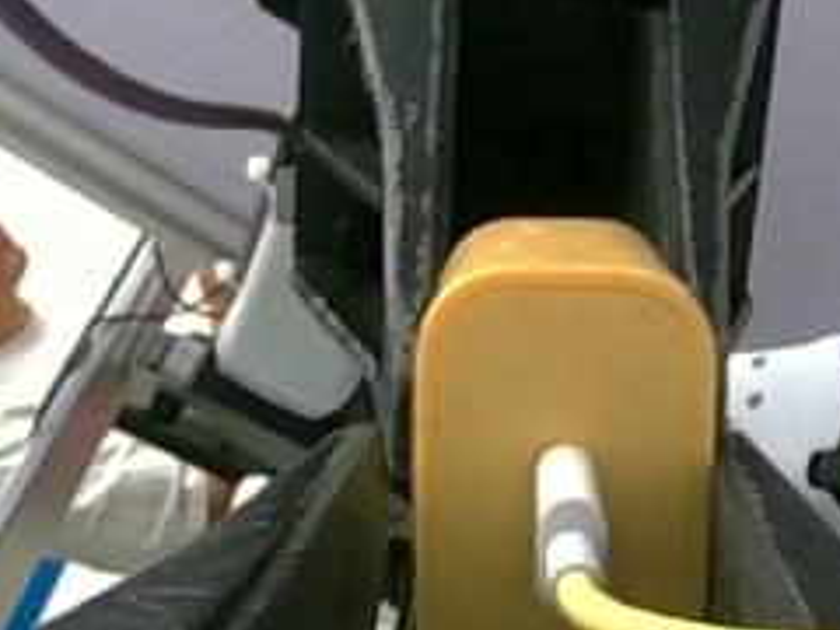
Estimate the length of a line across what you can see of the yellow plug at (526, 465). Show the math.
Real size ≈ 2.8 cm
Opposite edges: (414, 465), (712, 465)
Size in the image = 712 - 414 = 298 px
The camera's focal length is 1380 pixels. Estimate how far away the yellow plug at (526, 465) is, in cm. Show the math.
Distance = focal length · real size / size in the image = 1380 · 2.8 / 298 = 13.0 cm
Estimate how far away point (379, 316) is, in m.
0.212
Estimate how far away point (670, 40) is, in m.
0.187
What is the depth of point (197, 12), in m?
0.663
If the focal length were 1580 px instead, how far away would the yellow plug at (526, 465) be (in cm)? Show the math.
Distance = focal length · real size / size in the image = 1580 · 2.8 / 298 = 14.8 cm
